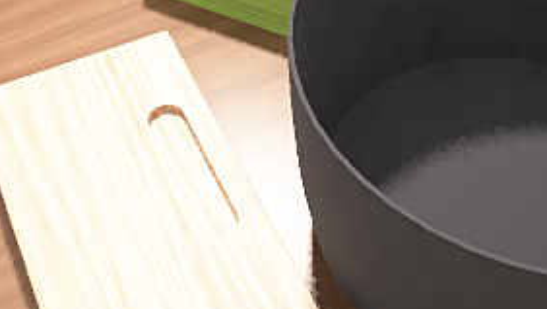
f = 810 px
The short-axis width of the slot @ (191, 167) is 1.4 cm.
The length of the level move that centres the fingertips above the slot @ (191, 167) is 12.5 cm.
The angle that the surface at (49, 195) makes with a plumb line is 90°.
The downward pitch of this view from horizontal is 53°.
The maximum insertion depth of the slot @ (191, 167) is 0.4 cm.
